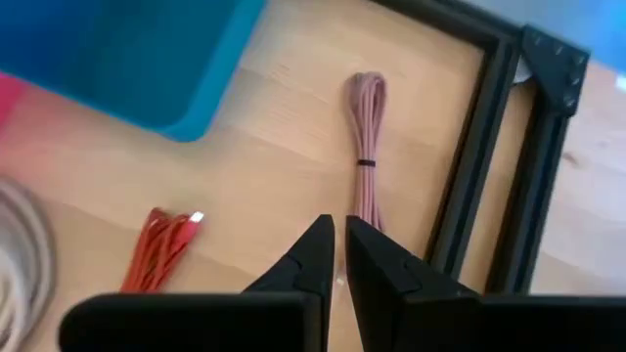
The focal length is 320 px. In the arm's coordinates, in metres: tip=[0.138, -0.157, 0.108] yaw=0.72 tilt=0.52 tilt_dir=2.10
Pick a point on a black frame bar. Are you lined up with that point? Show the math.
Black frame bar: pixel (475, 160)
Going straight down, the gripper lands at: (307, 224)
Error right in the picture ≈ 0.130 m
Error up in the picture ≈ 0.048 m
Picture right, in the arm's axes = (cos(yaw), sin(yaw)) = (cos(0.72), sin(0.72)) = (0.752, 0.659)
Picture up, in the arm's axes = (-sin(yaw), cos(yaw)) = (-0.659, 0.752)
Move = error right · picture right + error up · picture up = 0.130 · (0.752, 0.659) + 0.048 · (-0.659, 0.752) = (0.066, 0.122) m
Target = tip + move = (0.138, -0.157) + (0.066, 0.122) = (0.204, -0.035) m
Distance to move = √(0.066² + 0.122²) = 0.139 m
Lined up (within 0.02 m)? 0.139 ≥ 0.02, so no
